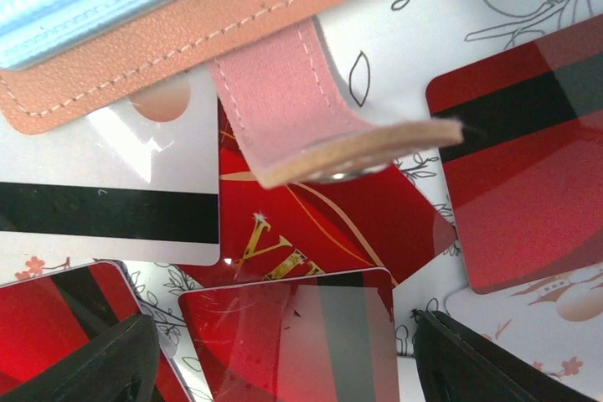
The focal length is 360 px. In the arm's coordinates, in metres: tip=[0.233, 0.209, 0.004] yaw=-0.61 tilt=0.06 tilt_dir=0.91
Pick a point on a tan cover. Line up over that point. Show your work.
Tan cover: pixel (45, 95)
Where the gripper would land: (290, 331)
Gap right in the picture ≈ -0.046 m
Gap up in the picture ≈ 0.062 m
Picture right, in the arm's axes = (cos(yaw), sin(yaw)) = (cos(-0.61), sin(-0.61)) = (0.820, -0.573)
Picture up, in the arm's axes = (-sin(yaw), cos(yaw)) = (0.573, 0.820)
Move = gap right * picture right + gap up * picture up = -0.046 * (0.820, -0.573) + 0.062 * (0.573, 0.820) = (-0.002, 0.077) m
Target = tip + move = (0.233, 0.209) + (-0.002, 0.077) = (0.231, 0.286) m
Distance to move = sqrt((-0.002)^2 + 0.077^2) = 0.077 m
Lined up before the move (within 0.02 m)? 0.077 >= 0.02, so no
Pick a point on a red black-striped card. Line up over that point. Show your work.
Red black-striped card: pixel (541, 167)
Where the gripper would land: (290, 331)
Gap right in the picture ≈ 0.055 m
Gap up in the picture ≈ 0.044 m
Picture right, in the arm's axes = (cos(yaw), sin(yaw)) = (cos(-0.61), sin(-0.61)) = (0.820, -0.573)
Picture up, in the arm's axes = (-sin(yaw), cos(yaw)) = (0.573, 0.820)
Move = gap right * picture right + gap up * picture up = 0.055 * (0.820, -0.573) + 0.044 * (0.573, 0.820) = (0.070, 0.005) m
Target = tip + move = (0.233, 0.209) + (0.070, 0.005) = (0.303, 0.214) m
Distance to move = sqrt(0.070^2 + 0.005^2) = 0.070 m
Lined up before the move (within 0.02 m)? 0.070 >= 0.02, so no
